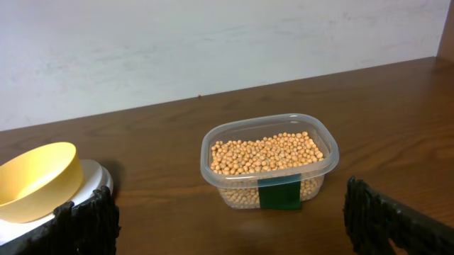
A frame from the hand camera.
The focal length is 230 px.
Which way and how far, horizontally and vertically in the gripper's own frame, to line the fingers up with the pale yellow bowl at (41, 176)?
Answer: 27.4 cm to the left, 13.7 cm down
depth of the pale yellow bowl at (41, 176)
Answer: 33.9 cm
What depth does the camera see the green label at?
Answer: 26.1 cm
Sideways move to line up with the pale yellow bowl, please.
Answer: 27.4 cm to the left
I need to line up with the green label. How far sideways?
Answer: 6.2 cm to the right
